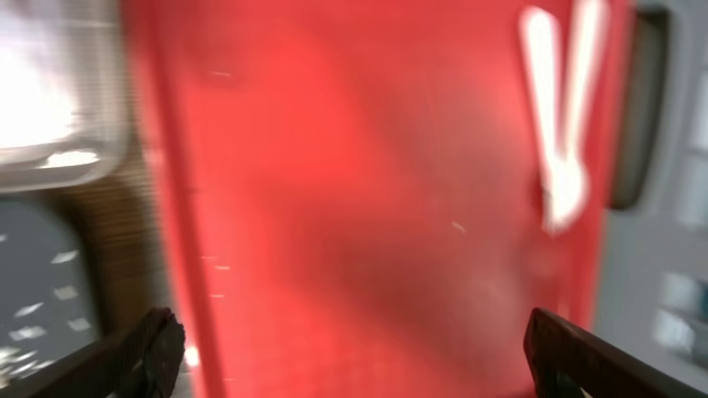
The gripper's remaining advance to be level with the cutlery at (x=566, y=190) is 16.2 cm.
To grasp the cutlery at (x=566, y=190), the jaws have to slide right.
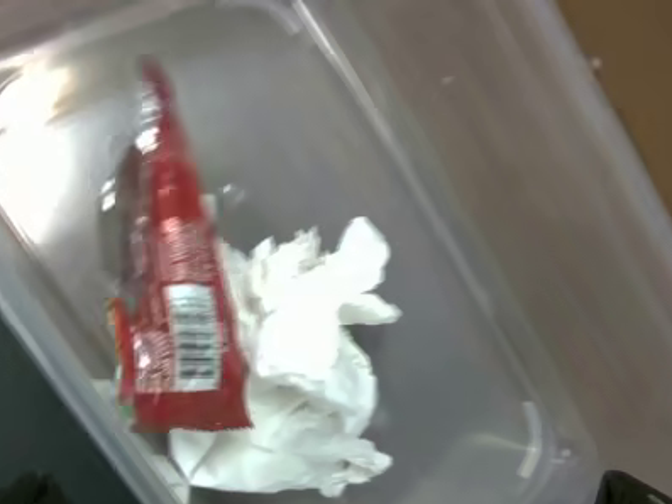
The gripper's remaining advance to be level with the red-and-white wrapper at (x=171, y=313) is 8.1 cm.
To grasp the red-and-white wrapper at (x=171, y=313), the jaws have to slide left.
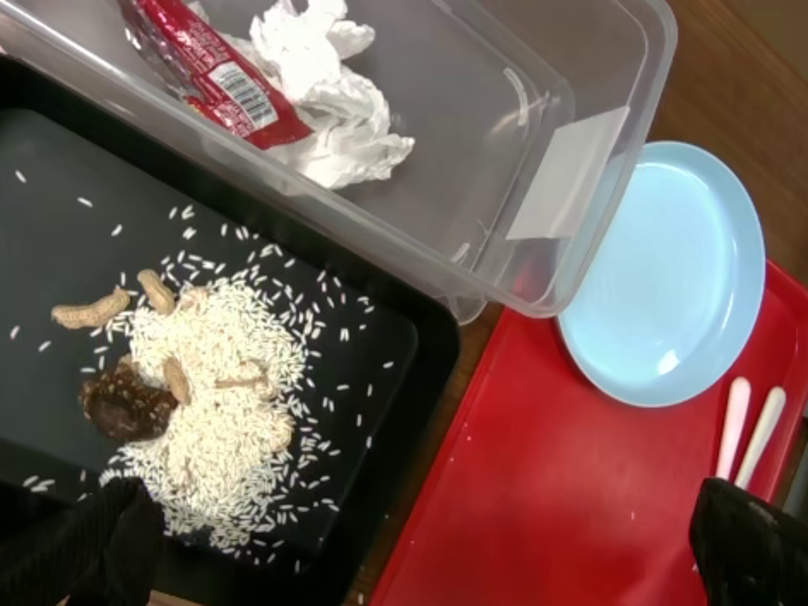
The gripper's remaining advance to be level with the red-and-white wrapper at (x=204, y=64) is 19.9 cm.
To grasp the red-and-white wrapper at (x=204, y=64), the jaws have to slide left.
